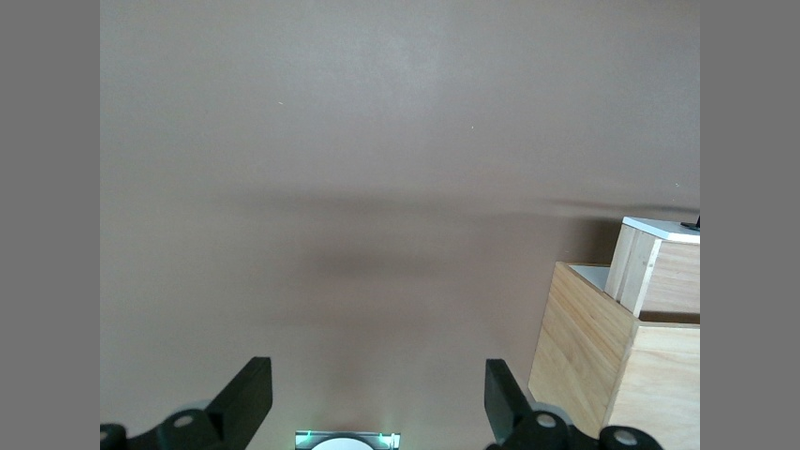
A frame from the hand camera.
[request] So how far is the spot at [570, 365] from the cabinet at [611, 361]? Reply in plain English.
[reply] Roughly 10.1 cm.
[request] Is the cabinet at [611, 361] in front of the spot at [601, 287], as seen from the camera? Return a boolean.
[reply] true
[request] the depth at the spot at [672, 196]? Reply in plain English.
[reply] Maybe 59.7 cm.
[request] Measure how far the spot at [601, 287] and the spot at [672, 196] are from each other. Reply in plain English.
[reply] About 22.4 cm apart.
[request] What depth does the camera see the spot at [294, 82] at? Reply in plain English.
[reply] The depth is 50.1 cm.
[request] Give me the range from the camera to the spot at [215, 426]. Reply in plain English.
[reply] 11.1 cm.
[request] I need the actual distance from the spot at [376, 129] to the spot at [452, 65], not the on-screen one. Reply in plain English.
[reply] 14.0 cm
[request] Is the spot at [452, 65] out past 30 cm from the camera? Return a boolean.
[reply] true
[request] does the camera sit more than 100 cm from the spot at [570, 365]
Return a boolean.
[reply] false
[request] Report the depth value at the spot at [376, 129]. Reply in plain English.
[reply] The camera is 52.8 cm from the spot at [376, 129].
